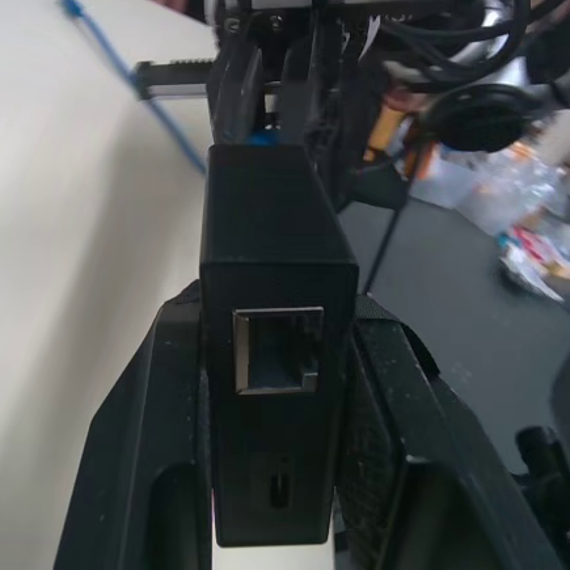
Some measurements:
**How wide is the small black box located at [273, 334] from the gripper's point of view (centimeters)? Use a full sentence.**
The width of the small black box located at [273, 334] is 1.9 cm.

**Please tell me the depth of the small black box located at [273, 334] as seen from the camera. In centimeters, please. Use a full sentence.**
Relative to the camera, the small black box located at [273, 334] sits at a depth of 7.1 cm.

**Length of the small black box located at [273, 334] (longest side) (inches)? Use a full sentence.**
The longest measurement of the small black box located at [273, 334] is around 2.9 in.

